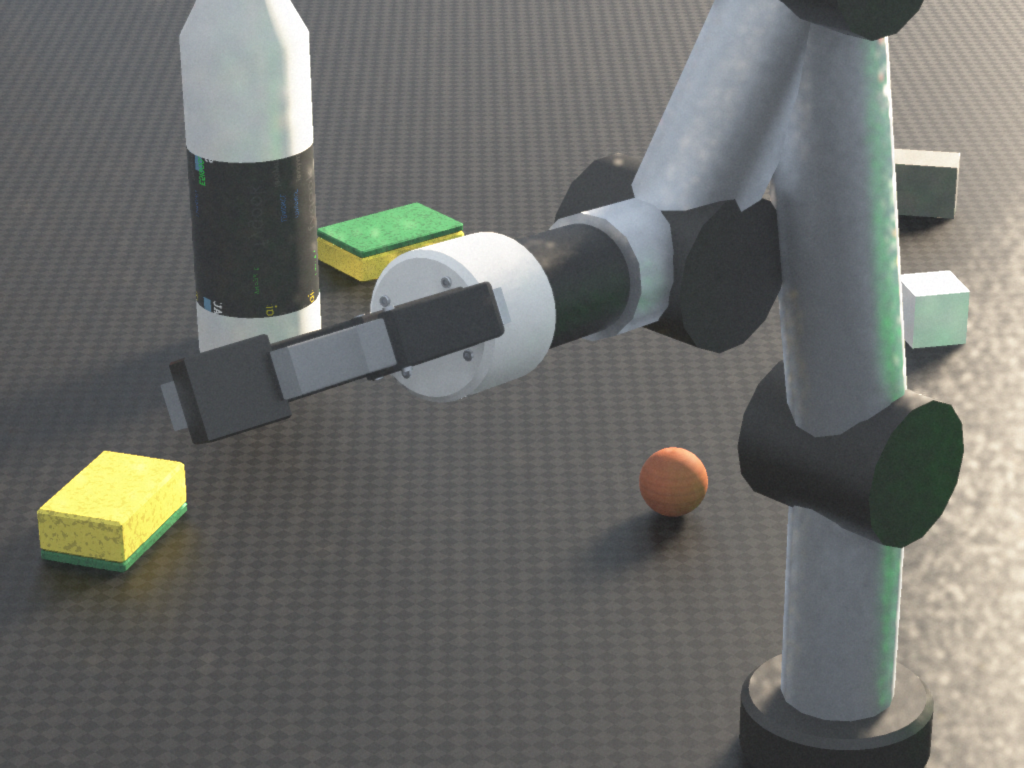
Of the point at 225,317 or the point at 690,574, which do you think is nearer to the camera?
the point at 690,574

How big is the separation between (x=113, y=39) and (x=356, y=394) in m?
0.915

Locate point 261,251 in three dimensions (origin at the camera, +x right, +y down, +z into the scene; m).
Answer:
(-0.174, -0.092, 1.721)

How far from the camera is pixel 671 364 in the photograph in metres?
1.761

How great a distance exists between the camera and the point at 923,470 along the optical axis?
47.63 inches

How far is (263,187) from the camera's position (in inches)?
67.01

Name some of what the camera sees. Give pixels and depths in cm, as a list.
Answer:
- cube [228,390]: 91.0 cm
- block [934,309]: 177.5 cm

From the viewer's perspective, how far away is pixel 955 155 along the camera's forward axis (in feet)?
6.669

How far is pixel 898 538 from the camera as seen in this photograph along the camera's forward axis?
121.2 centimetres

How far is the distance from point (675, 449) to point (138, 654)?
1.178ft

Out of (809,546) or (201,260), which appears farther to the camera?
(201,260)

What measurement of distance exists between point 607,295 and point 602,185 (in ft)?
0.307

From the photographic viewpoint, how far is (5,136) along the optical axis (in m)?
2.232

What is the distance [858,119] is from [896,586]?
26.2 centimetres

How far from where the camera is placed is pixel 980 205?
2.052m

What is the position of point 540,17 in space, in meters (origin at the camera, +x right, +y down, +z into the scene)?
(0.030, -0.379, 2.571)

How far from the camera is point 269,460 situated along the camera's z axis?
162.5 centimetres

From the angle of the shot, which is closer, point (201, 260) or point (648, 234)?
point (648, 234)
